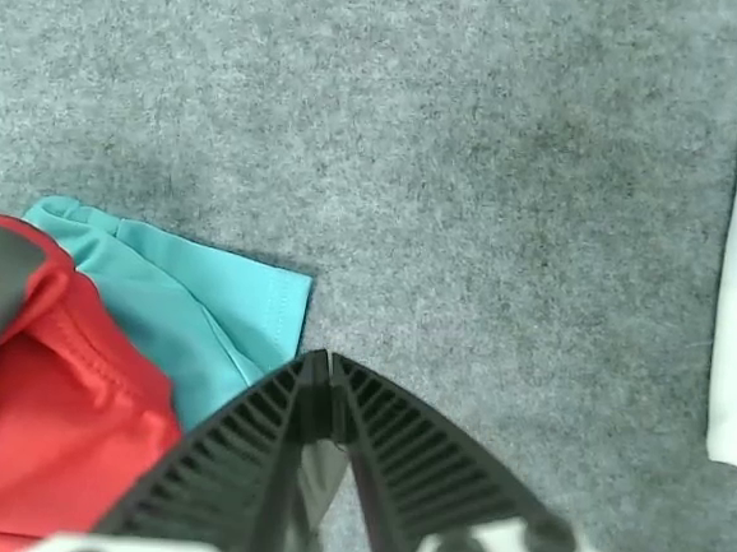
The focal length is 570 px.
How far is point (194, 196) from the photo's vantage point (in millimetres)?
269

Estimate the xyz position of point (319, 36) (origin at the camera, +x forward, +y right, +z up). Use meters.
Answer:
(0.268, -0.023, 0.112)

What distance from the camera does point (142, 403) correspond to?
20.0 centimetres

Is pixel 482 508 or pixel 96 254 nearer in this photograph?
pixel 482 508

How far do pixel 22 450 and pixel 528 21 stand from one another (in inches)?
10.29

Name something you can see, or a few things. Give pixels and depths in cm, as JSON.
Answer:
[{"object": "red shirt", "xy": [47, 408], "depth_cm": 18.2}, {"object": "teal shirt", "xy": [198, 306], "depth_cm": 24.9}]

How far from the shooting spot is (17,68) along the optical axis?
0.904 ft

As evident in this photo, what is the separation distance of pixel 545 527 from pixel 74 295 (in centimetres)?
16.7

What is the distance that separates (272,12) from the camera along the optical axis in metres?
0.27

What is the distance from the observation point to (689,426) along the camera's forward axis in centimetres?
25.6

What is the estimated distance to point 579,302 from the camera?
259mm

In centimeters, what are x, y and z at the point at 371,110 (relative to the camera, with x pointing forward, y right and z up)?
(26.6, 0.1, 7.7)

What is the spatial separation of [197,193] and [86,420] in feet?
0.39

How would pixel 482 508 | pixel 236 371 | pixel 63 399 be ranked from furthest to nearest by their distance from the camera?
1. pixel 236 371
2. pixel 63 399
3. pixel 482 508

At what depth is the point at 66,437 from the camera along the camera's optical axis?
0.18 m

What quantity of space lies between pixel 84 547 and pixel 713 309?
263 mm

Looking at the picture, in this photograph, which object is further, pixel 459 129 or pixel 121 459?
pixel 459 129

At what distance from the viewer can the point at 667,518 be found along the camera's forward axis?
0.26 metres
